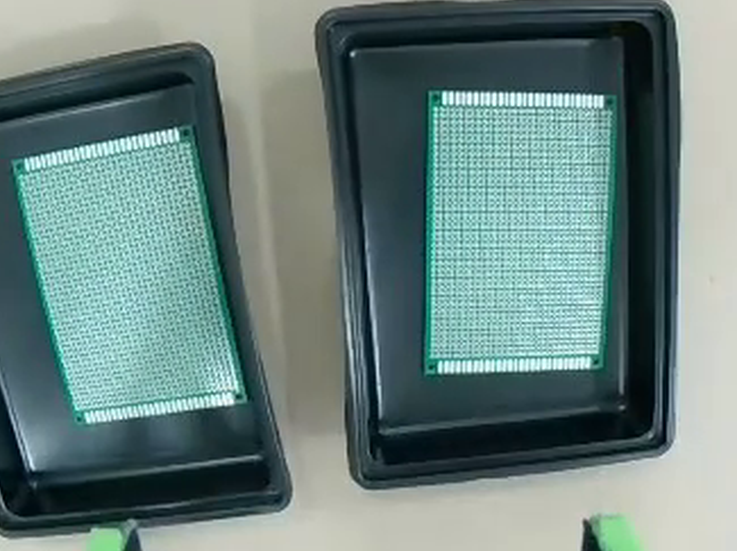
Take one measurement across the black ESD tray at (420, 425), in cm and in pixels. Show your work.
Real size ≈ 13.3 cm
Edge pixels: (341, 248), (674, 222)
Apparent size = sqrt((674 - 341)^2 + (248 - 222)^2) = 334 px
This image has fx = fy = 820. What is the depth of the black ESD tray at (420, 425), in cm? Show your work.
Distance from the camera = focal length * real size / apparent size = 820 * 13.3 / 334 = 32.7 cm
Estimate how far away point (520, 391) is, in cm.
35.3
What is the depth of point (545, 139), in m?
0.327
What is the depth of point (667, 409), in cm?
32.7
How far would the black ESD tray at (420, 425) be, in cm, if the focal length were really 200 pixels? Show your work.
Distance from the camera = focal length * real size / apparent size = 200 * 13.3 / 334 = 8.0 cm
